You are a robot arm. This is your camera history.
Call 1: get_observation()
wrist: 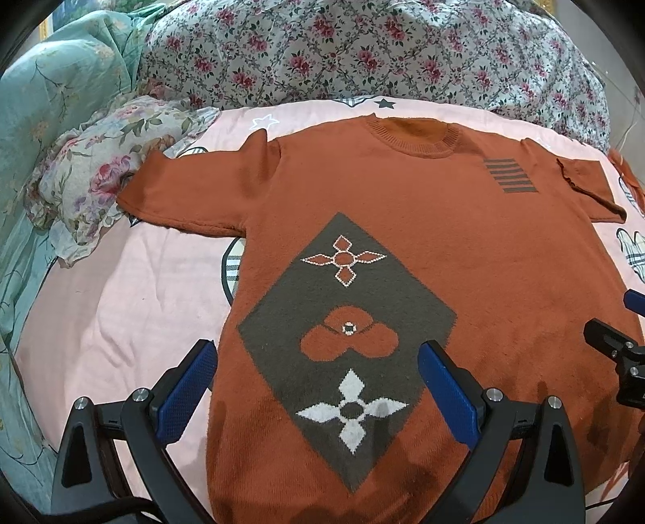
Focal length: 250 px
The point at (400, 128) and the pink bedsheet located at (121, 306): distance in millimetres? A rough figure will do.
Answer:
493 millimeters.
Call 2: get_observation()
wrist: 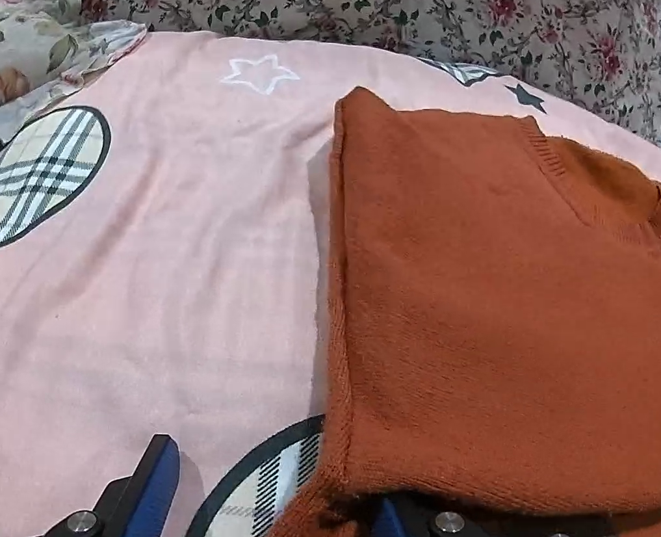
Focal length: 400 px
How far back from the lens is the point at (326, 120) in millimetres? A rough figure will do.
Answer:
262 millimeters.
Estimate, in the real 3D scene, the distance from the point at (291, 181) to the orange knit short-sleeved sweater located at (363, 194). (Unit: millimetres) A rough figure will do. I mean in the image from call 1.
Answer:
93 millimeters.
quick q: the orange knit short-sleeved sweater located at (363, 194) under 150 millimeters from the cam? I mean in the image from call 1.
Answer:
No.
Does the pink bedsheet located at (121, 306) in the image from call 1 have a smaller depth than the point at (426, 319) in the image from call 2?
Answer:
No.
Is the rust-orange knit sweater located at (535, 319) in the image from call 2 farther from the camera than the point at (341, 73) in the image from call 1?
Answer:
No.
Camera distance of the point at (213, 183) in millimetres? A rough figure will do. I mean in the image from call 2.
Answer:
211 millimeters.
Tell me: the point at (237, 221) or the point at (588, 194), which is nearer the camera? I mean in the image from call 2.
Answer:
The point at (237, 221).
